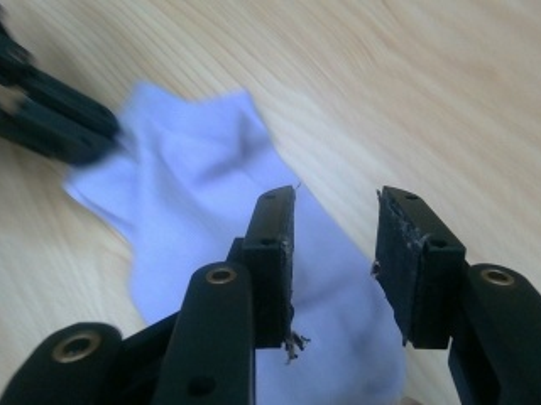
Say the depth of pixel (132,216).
176 millimeters.
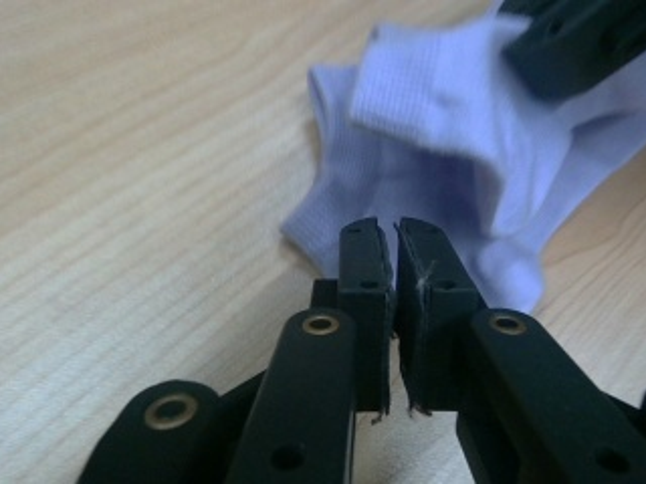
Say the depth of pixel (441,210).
109 millimeters.
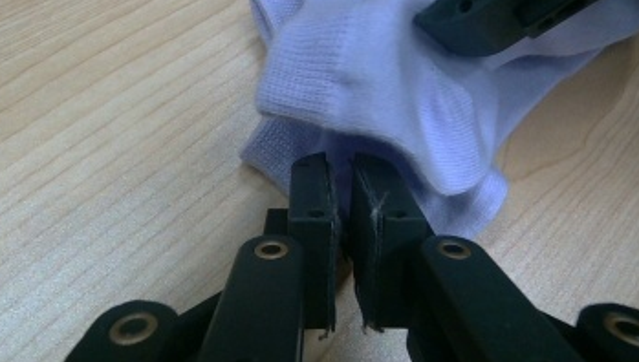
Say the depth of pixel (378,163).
90 millimeters.
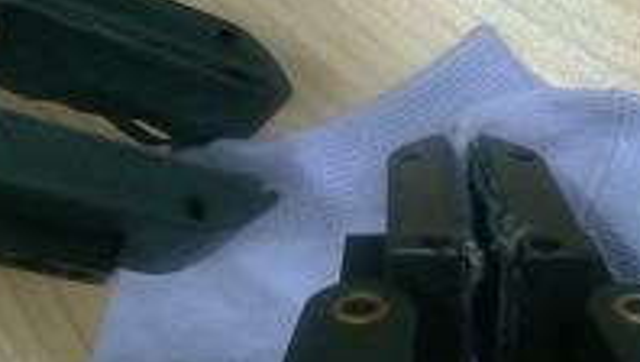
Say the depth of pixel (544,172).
86 millimeters.
